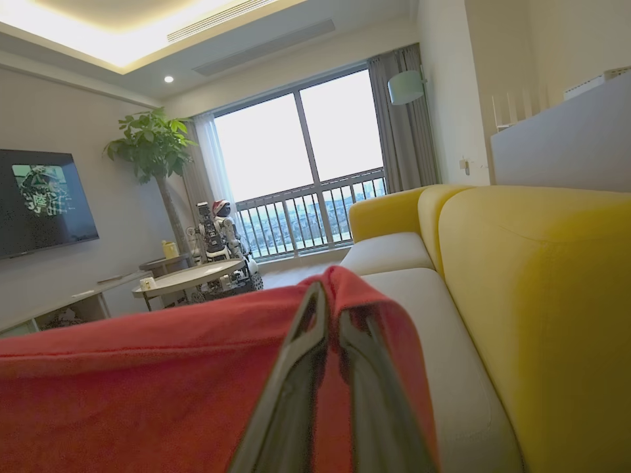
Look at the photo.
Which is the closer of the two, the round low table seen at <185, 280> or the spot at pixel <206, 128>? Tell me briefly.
the round low table seen at <185, 280>
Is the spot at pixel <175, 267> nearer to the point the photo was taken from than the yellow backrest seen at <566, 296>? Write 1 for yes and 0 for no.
0
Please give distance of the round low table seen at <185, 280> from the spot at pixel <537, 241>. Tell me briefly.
Estimated: 2.10m.
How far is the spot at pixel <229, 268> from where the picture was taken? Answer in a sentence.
It's roughly 2.28m from the lens.
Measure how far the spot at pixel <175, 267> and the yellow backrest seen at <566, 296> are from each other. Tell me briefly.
About 3.13m, straight-line.
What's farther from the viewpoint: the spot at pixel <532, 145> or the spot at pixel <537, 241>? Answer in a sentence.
The spot at pixel <532, 145> is deeper.
